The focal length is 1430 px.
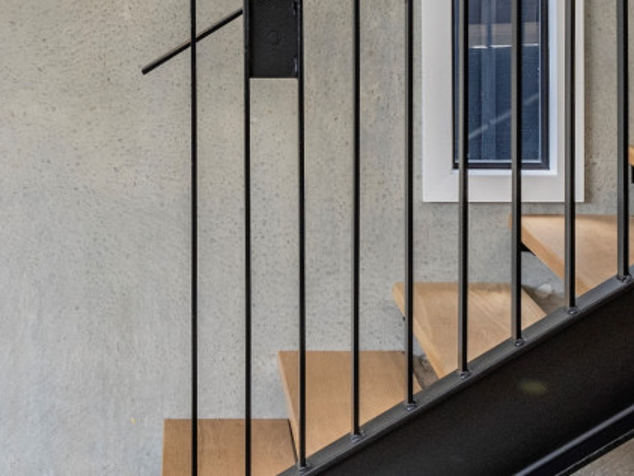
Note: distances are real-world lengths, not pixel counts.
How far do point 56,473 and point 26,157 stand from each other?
33.2 inches

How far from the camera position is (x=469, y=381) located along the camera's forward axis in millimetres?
2618

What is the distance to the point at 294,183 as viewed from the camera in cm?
385

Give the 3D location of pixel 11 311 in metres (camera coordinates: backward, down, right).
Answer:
(-3.94, 0.19, -0.80)

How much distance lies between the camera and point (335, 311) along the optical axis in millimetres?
3894

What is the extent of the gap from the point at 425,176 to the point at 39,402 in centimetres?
118

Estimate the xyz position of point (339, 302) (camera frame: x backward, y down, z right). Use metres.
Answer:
(-3.89, 0.17, 0.06)

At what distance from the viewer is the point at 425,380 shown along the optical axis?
378 cm

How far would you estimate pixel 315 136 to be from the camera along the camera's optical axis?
3.85 meters

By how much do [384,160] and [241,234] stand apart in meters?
0.43

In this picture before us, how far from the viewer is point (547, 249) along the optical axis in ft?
10.4

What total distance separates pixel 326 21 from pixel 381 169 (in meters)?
0.42

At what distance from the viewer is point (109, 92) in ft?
12.6

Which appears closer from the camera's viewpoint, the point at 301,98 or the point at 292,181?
the point at 301,98

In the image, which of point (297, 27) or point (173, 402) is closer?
point (297, 27)

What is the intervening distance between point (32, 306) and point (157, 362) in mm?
358

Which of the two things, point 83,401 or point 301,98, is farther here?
point 83,401

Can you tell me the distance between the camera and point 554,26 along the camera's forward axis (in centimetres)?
374

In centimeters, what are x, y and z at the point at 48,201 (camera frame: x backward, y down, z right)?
(-390, -10, -70)

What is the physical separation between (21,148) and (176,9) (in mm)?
546

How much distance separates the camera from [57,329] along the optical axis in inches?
155
